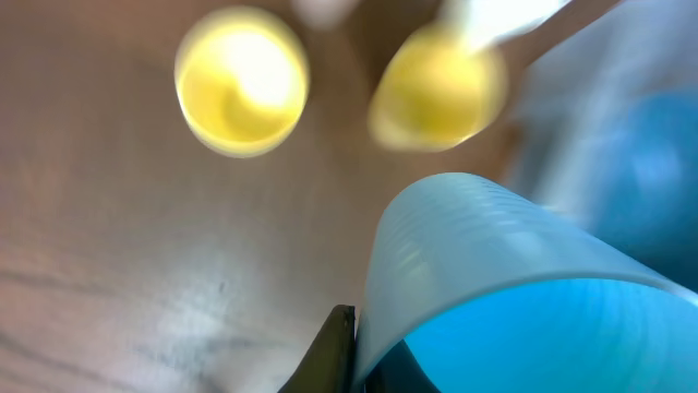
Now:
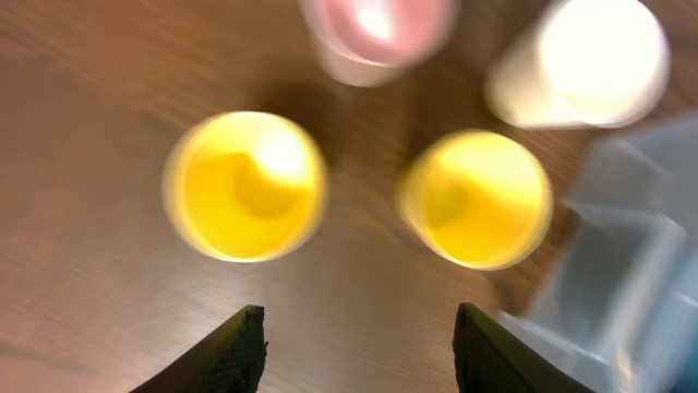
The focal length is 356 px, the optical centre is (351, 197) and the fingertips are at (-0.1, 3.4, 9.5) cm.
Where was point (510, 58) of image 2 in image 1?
out of view
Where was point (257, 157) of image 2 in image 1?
[243, 86]
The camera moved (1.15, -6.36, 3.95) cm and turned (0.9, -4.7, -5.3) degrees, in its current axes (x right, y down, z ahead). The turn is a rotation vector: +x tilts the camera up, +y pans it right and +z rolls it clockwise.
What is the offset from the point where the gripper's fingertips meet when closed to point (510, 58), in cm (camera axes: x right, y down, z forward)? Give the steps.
Match in image 1: out of view, so can't triangulate
Depth ≈ 25.0 cm
Right of the camera = (x - centre x) × depth / focal length = (510 - 351) × 25.0 / 356 = 11.2 cm
Down from the camera = (y - centre y) × depth / focal length = (58 - 197) × 25.0 / 356 = -9.8 cm
Offset = (right, down, depth) - fingertips = (11.2, -9.8, 25.0) - (-0.1, 3.4, 9.5) = (11.3, -13.2, 15.5) cm
Between the fingers? no
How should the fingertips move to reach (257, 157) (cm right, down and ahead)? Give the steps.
Match in image 1: (243, 86)
Lens distortion: small
Corrected for the turn = (243, 86) rotated by (-0.9, 4.7, 5.3) degrees = (285, 86)
Disparity in y = 86 - 157 = -71 px
Pixels from centre = 86 - 197 = -111 px
Depth = (focal length × move down - pixels from centre × move ahead) / disparity = (356 × (-6.36) - (-111) × 3.95) / (-71) = (-2264.16 - (-438.45)) / (-71) = -1825.71 / (-71) = 25.7 cm
Right of the camera = (x - centre x) × depth / focal length = (257 - 351) × 25.7 / 356 = -6.8 cm
Down from the camera = (y - centre y) × depth / focal length = (157 - 197) × 25.7 / 356 = -2.9 cm
Offset = (right, down, depth) - fingertips = (-6.8, -2.9, 25.7) - (-0.1, 3.4, 9.5) = (-6.7, -6.3, 16.2) cm
Between the fingers? no
